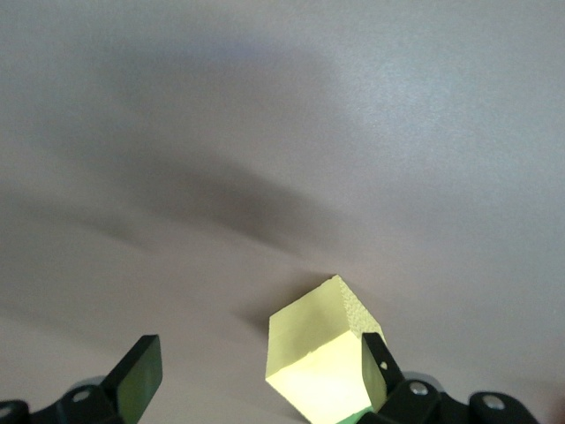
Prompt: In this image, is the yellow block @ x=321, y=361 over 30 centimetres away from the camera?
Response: No.

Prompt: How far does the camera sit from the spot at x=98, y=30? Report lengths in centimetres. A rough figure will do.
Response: Approx. 19 centimetres.

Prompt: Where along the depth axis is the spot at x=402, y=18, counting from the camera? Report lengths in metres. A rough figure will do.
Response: Approx. 0.19 metres.

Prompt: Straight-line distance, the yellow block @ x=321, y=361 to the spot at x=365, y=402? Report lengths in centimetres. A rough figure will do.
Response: Approx. 4 centimetres.

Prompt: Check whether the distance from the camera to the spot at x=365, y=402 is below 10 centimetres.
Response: No.

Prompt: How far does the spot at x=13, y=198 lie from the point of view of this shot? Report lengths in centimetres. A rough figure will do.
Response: Approx. 23 centimetres.

